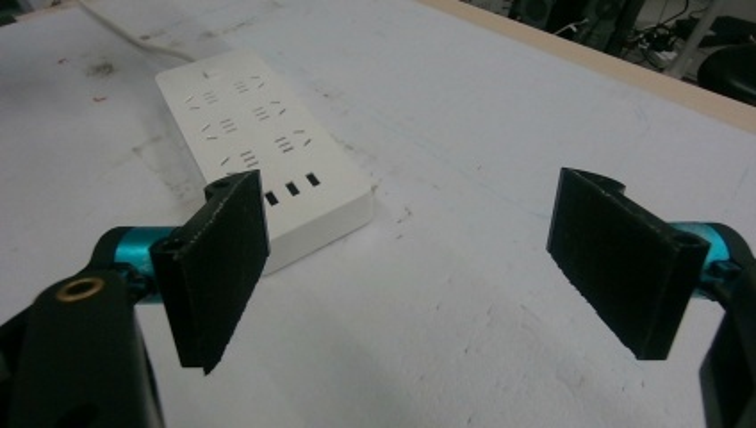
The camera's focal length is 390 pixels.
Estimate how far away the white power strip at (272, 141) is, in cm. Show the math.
Physical size ≈ 8.4 cm
Endpoints: (209, 181), (312, 117)
Size in pixels = √((312 - 209)² + (181 - 117)²) = 121 px
Depth = focal length · physical size / size in pixels = 390 · 8.4 / 121 = 27.1 cm
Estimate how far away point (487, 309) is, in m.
0.22
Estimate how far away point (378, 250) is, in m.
0.24
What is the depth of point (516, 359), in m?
0.20
